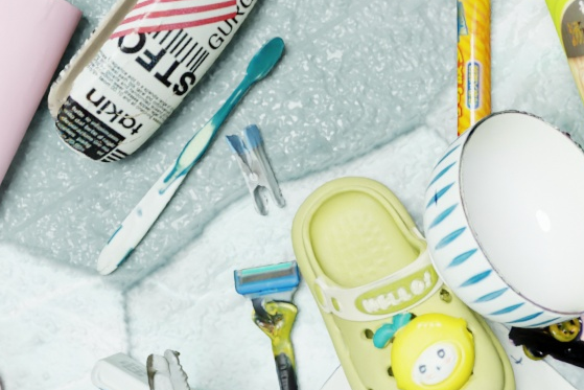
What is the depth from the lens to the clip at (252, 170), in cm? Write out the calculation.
Edge pixels: (245, 127), (280, 207)
Real size across the line of sight ≈ 5.6 cm
Apparent size = sqrt((280 - 245)^2 + (207 - 127)^2) = 87 px
Focal length ≈ 960 px
Depth = focal length * real size / apparent size = 960 * 5.6 / 87 = 61.8 cm
